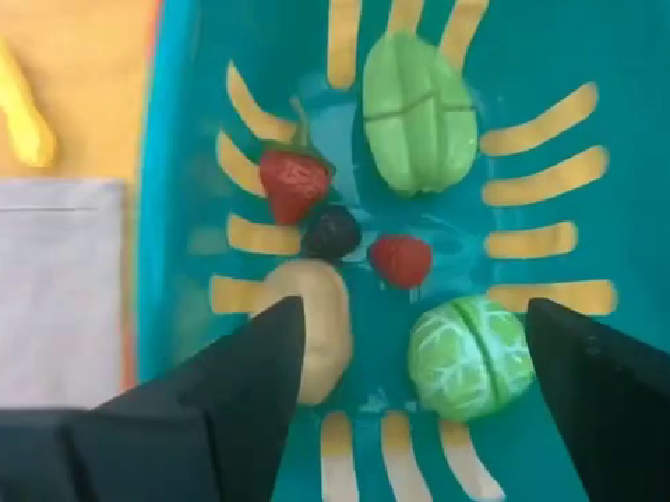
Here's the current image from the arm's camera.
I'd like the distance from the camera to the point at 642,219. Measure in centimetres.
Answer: 15.8cm from the camera.
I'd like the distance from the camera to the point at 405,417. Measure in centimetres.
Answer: 20.8cm from the camera.
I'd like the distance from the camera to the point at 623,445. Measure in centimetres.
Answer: 7.0cm from the camera.
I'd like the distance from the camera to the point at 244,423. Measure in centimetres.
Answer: 7.9cm from the camera.
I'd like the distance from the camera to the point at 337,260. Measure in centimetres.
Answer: 21.6cm from the camera.
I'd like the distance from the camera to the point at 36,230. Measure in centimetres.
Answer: 20.6cm from the camera.
